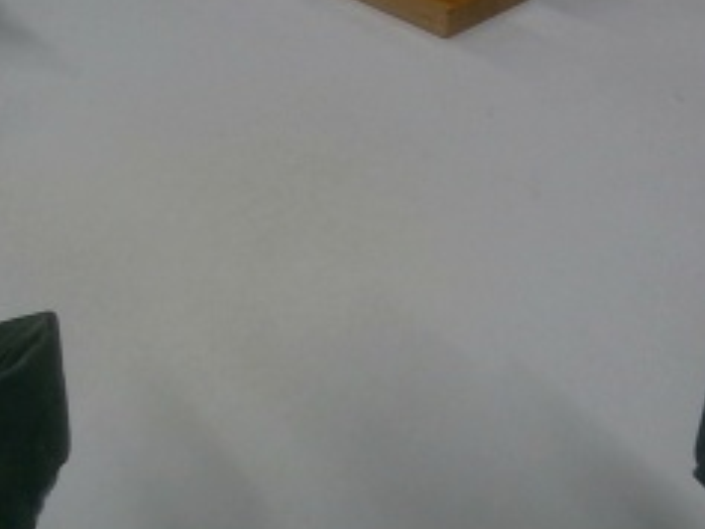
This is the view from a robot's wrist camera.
Depth of the spot at pixel (504, 197) from the viewer in cm? Digits only. 23.0
What depth would a depth sensor at the camera report for the spot at pixel (575, 129) in cm? Digits only. 26.1
Would the spot at pixel (635, 381) be farther from the viewpoint than the spot at pixel (84, 206)? Return a boolean. false
Can you tell how far the spot at pixel (465, 402) is from the camera in cm? Digits only. 16.9
is the spot at pixel (435, 283) further away than 35 centimeters from cam
Return a boolean. false
Tell me if the spot at pixel (221, 349) is nearer to the camera than 30 centimeters. Return a boolean. true
